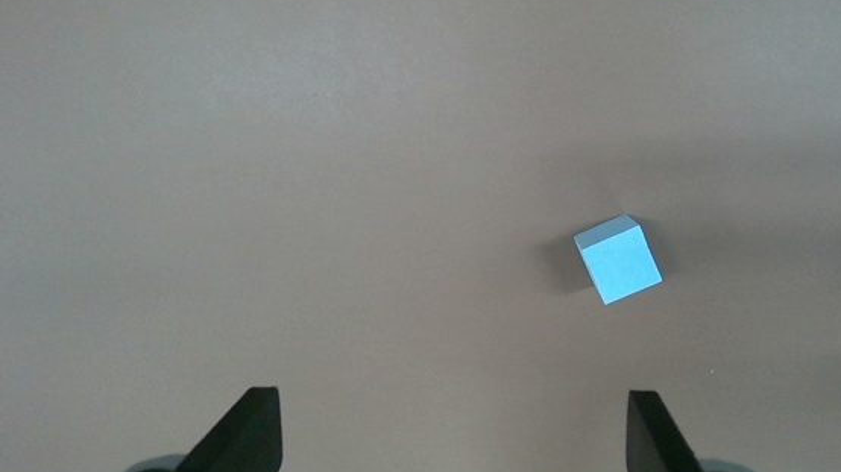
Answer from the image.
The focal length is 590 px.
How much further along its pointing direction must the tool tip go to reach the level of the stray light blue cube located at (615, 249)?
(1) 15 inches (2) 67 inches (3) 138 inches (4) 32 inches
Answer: 1
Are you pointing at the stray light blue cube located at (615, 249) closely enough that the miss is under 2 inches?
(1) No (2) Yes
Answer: 1
